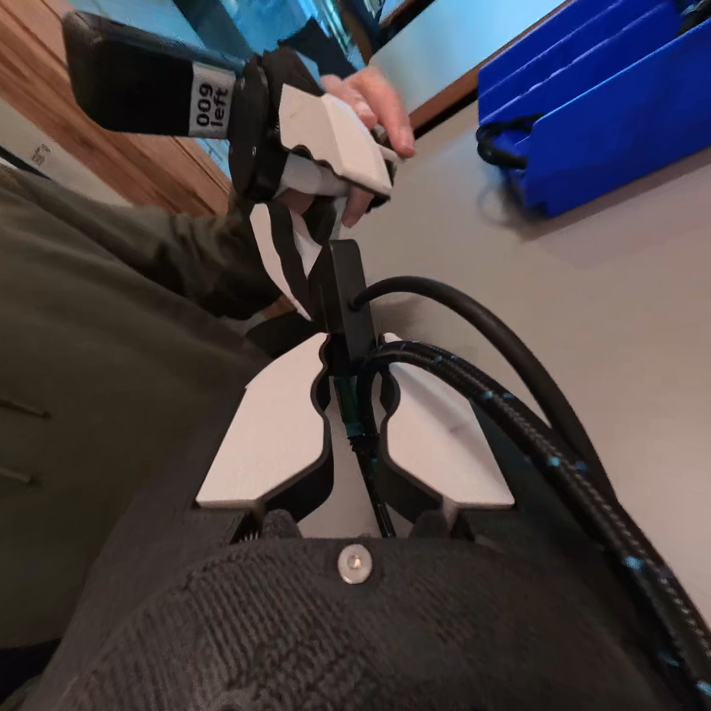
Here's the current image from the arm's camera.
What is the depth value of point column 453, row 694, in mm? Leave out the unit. 38
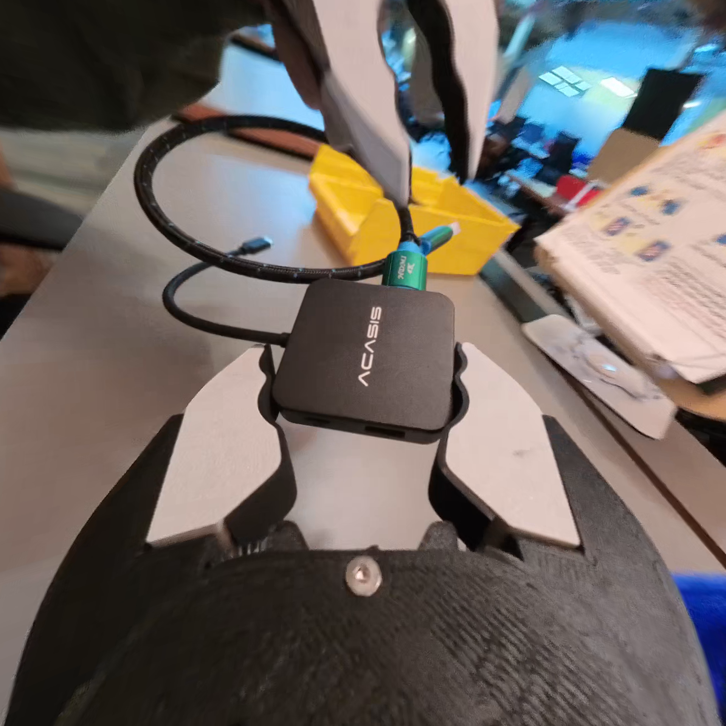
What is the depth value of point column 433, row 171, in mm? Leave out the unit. 586
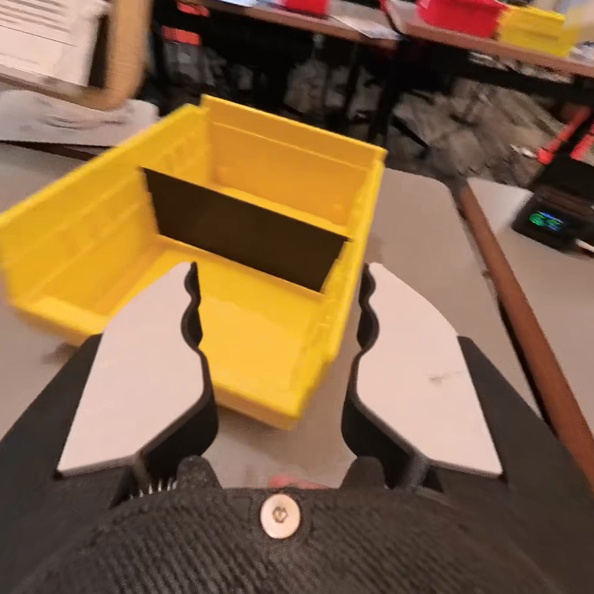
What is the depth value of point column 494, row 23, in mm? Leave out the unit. 1282
